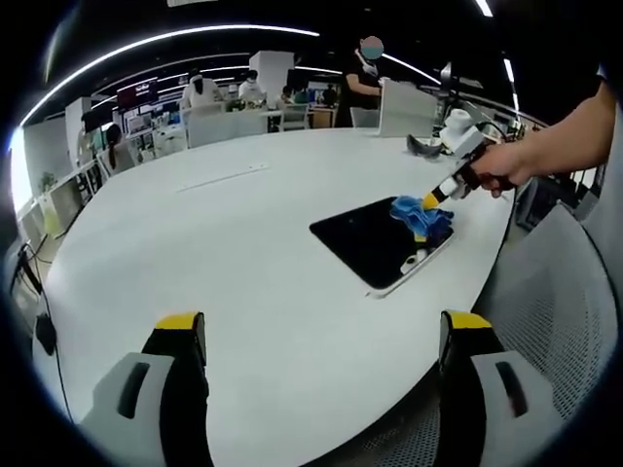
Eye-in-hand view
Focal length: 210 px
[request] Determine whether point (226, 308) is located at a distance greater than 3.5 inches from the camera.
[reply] yes
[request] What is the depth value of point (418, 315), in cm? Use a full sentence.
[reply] Point (418, 315) appears at a camera distance of 21.1 centimeters.
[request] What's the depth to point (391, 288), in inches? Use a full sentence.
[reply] Measured from the camera, point (391, 288) is 9.4 inches away.
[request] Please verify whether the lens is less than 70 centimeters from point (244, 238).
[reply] yes
